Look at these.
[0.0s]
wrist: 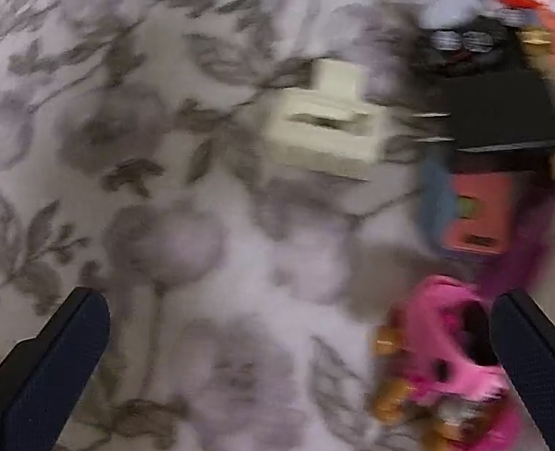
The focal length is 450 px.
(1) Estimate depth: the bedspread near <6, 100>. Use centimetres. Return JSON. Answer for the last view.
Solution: {"result_cm": 26}
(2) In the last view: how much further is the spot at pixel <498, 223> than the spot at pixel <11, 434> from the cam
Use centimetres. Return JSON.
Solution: {"result_cm": 12}
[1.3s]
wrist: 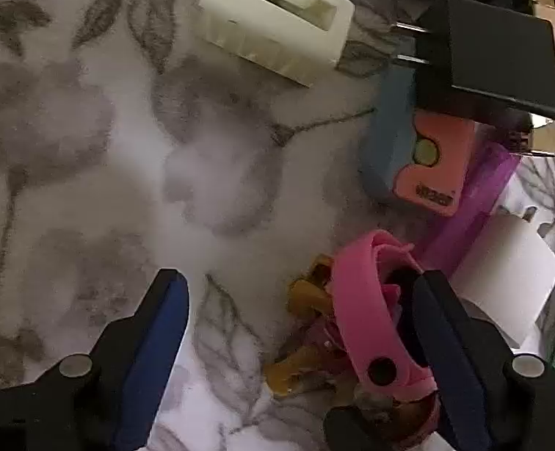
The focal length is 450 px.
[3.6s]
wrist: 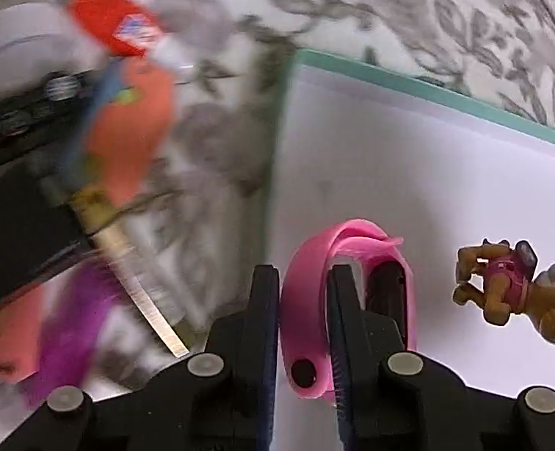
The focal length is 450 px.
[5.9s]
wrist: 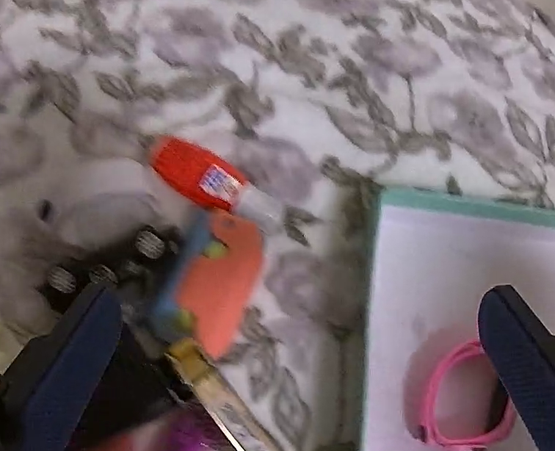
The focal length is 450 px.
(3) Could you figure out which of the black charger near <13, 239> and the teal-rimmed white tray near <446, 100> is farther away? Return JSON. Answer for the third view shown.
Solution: {"result": "teal-rimmed white tray"}
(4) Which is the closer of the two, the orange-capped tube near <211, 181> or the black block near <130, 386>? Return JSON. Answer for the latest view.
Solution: {"result": "black block"}
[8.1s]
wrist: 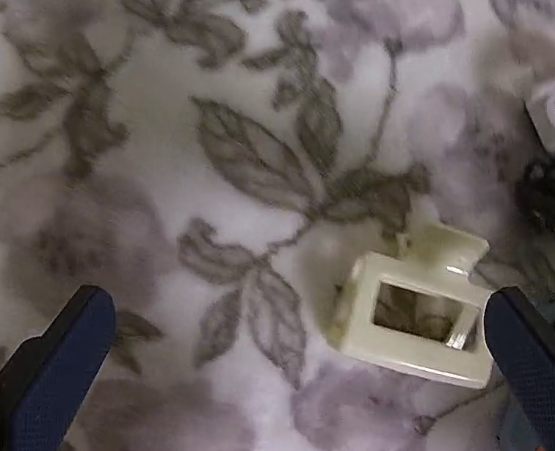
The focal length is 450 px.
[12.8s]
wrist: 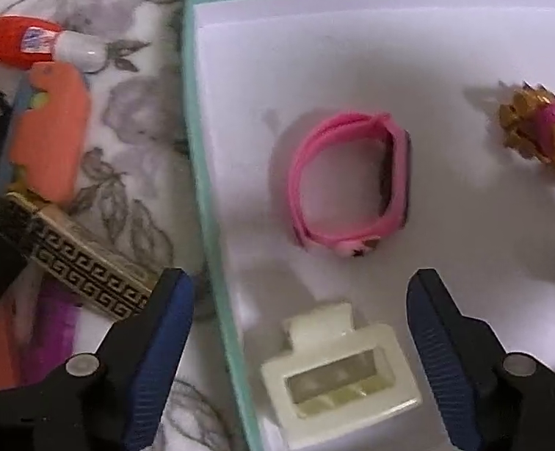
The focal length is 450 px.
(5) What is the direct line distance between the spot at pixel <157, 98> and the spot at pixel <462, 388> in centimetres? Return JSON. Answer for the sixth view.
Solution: {"result_cm": 18}
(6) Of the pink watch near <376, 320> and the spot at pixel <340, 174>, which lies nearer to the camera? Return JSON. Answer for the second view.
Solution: {"result": "pink watch near <376, 320>"}
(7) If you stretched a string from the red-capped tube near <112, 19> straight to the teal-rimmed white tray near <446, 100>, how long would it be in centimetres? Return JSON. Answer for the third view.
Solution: {"result_cm": 19}
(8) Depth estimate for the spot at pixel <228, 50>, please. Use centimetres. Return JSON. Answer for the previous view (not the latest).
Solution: {"result_cm": 17}
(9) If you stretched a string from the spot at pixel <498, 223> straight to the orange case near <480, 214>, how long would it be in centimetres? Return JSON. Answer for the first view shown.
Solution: {"result_cm": 1}
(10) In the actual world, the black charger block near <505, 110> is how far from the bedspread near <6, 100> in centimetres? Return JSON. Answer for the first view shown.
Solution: {"result_cm": 30}
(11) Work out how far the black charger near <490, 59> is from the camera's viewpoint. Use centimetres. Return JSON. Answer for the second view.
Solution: {"result_cm": 13}
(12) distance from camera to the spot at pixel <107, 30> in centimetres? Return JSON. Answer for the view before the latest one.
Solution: {"result_cm": 17}
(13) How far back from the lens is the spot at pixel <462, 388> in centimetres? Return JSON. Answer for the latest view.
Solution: {"result_cm": 8}
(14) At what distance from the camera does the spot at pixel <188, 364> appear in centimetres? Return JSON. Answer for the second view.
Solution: {"result_cm": 16}
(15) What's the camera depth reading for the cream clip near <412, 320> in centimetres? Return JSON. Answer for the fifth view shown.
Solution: {"result_cm": 16}
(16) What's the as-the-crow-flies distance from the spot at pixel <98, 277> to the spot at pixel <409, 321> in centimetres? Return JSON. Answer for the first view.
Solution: {"result_cm": 15}
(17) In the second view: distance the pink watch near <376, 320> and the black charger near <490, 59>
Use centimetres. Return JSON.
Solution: {"result_cm": 9}
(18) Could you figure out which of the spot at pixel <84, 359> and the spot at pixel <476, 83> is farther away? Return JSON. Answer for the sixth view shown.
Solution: {"result": "spot at pixel <476, 83>"}
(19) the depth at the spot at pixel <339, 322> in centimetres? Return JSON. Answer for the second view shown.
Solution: {"result_cm": 13}
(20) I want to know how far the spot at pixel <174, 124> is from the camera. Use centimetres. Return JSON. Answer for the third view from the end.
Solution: {"result_cm": 26}
